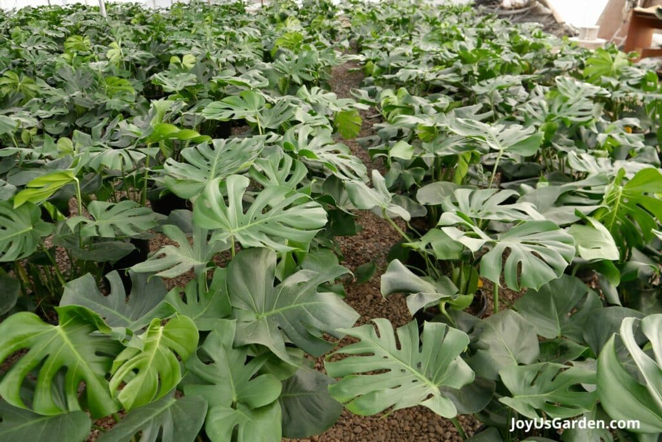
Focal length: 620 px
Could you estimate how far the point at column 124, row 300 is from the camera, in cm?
It's 149.0 cm away.

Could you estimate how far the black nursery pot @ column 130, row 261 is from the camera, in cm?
It's 235.8 cm away.

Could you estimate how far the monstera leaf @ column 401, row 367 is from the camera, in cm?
It's 142.8 cm away.

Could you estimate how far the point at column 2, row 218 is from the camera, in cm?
It's 170.2 cm away.

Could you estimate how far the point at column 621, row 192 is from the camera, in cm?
It's 175.7 cm away.

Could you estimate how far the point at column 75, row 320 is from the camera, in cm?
It's 127.2 cm away.

